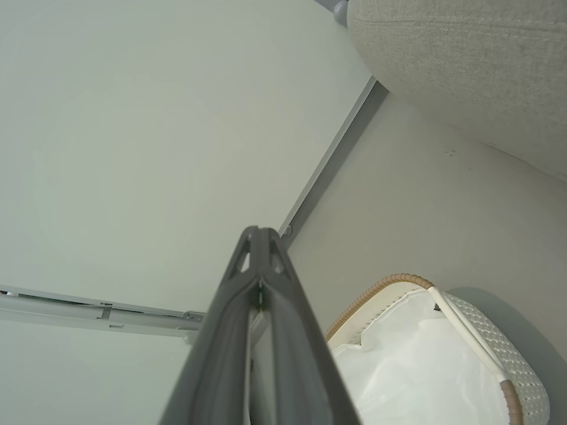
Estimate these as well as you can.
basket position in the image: (487,353)
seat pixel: (492,76)
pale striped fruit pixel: Not in the image
